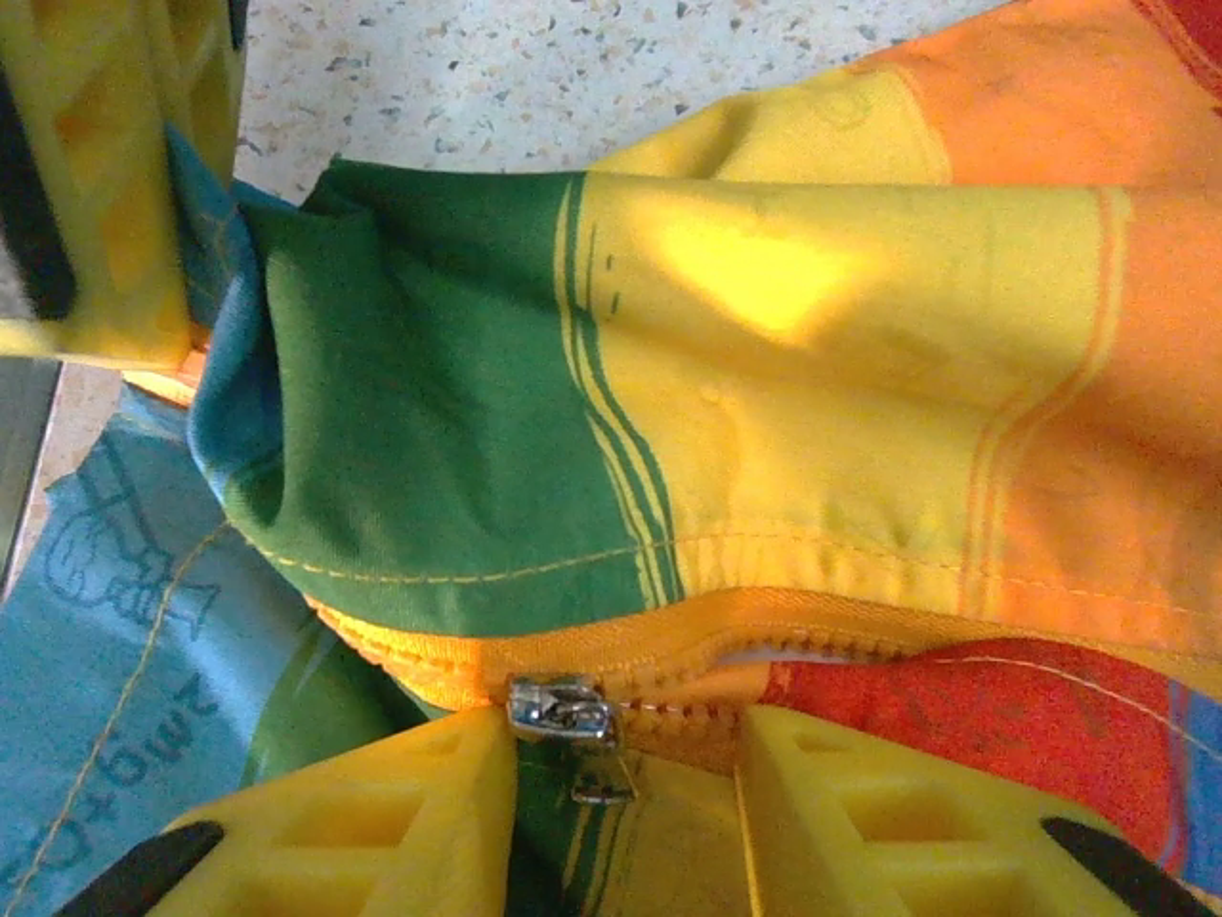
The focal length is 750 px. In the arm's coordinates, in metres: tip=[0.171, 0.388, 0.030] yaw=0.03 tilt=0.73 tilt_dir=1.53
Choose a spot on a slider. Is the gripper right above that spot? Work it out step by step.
Slider: at (558, 713)
Going straight down, the gripper lands at: (625, 743)
Gap right in the picture: about -0.008 m
Gap up in the picture: about 0.004 m
Picture right, in the arm's axes = (cos(yaw), sin(yaw)) = (cos(0.03), sin(0.03)) = (1.000, 0.030)
Picture up, in the arm's axes = (-sin(yaw), cos(yaw)) = (-0.030, 1.000)
Move = gap right * picture right + gap up * picture up = -0.008 * (1.000, 0.030) + 0.004 * (-0.030, 1.000) = (-0.008, 0.004) m
Goal = tip + move = (0.171, 0.388) + (-0.008, 0.004) = (0.163, 0.392) m
Length of the move = sqrt((-0.008)^2 + 0.004^2) = 0.009 m
Lined up (within 0.02 m)? 0.009 < 0.02, so yes
